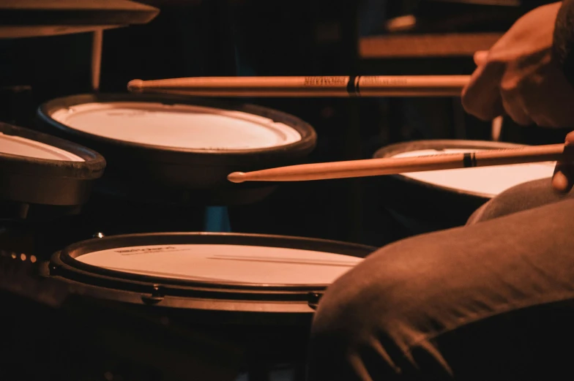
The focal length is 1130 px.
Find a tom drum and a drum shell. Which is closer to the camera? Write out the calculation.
Tom drum: pixel (449, 184), depth ≈ 113.6 cm
Drum shell: pixel (200, 291), depth ≈ 80.4 cm
Compare the depths: 80.4 < 113.6
Closer to the camera: drum shell
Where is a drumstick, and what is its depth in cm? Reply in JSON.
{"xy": [309, 87], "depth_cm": 95.8}
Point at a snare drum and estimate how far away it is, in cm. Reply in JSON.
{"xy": [215, 281], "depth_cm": 82.2}
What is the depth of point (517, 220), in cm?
75.0
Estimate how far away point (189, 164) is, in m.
1.00
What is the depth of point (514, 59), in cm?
87.2
